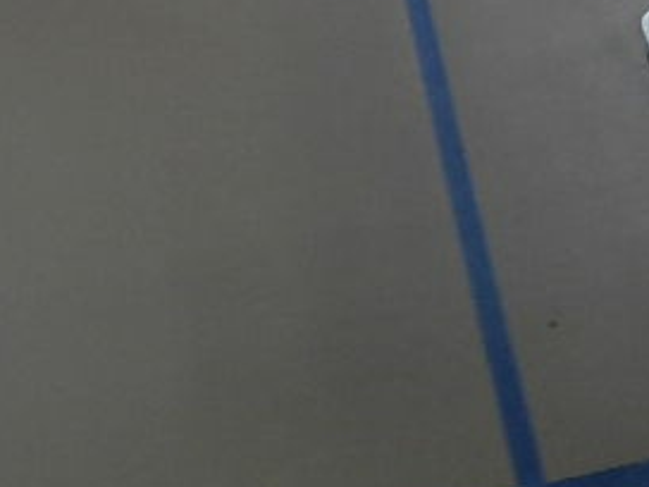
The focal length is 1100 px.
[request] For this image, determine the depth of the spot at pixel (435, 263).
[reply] 410 mm, roughly.
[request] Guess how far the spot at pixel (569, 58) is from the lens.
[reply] Roughly 418 mm from the viewpoint.
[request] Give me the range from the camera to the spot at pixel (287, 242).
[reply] I'd say 435 mm.
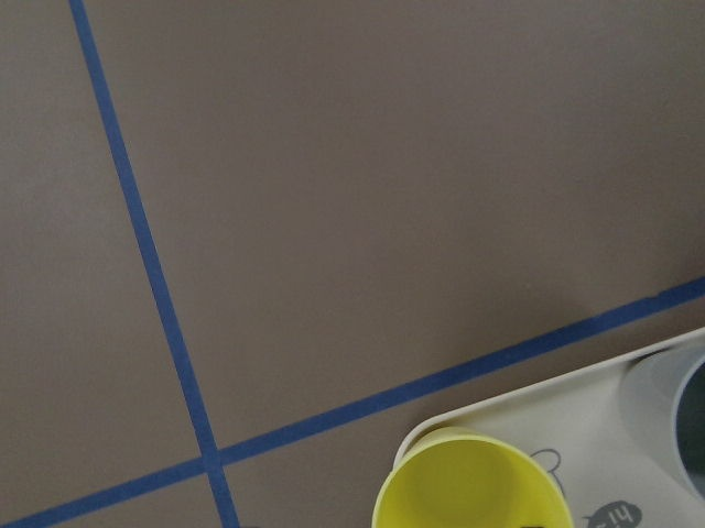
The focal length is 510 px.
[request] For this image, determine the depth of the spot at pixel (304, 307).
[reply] 306 mm, roughly.
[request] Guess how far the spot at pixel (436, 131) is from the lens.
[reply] Roughly 312 mm from the viewpoint.
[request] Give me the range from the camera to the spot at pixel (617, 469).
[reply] I'd say 268 mm.
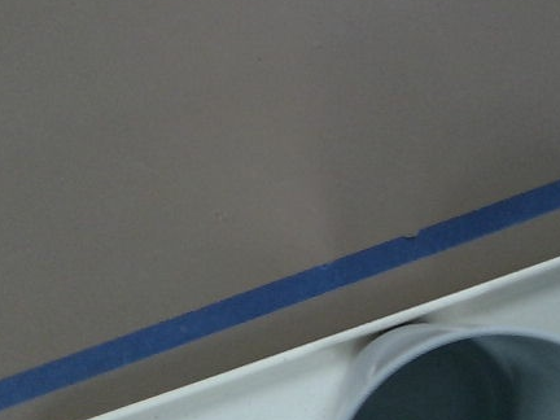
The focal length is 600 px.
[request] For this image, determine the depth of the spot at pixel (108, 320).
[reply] 211 mm, roughly.
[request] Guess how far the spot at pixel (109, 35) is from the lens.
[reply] Roughly 219 mm from the viewpoint.
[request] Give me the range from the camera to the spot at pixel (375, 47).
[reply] I'd say 215 mm.
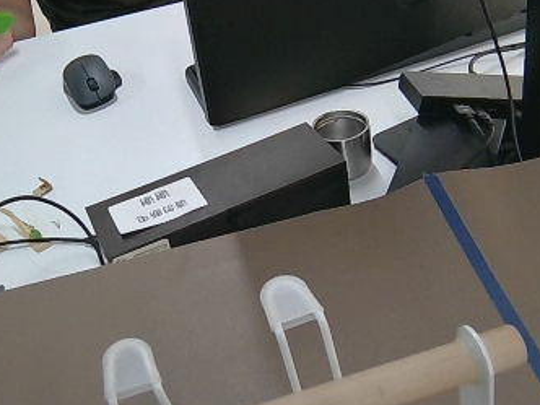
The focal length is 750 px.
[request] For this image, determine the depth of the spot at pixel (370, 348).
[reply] 463 mm, roughly.
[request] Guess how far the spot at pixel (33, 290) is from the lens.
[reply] Roughly 550 mm from the viewpoint.
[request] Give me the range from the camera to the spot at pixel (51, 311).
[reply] I'd say 530 mm.
